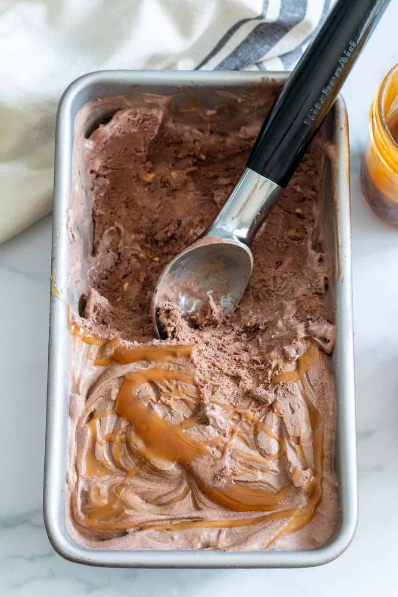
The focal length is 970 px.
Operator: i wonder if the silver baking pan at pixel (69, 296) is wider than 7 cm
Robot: Yes.
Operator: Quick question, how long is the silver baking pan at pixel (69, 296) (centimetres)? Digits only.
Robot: 23.0
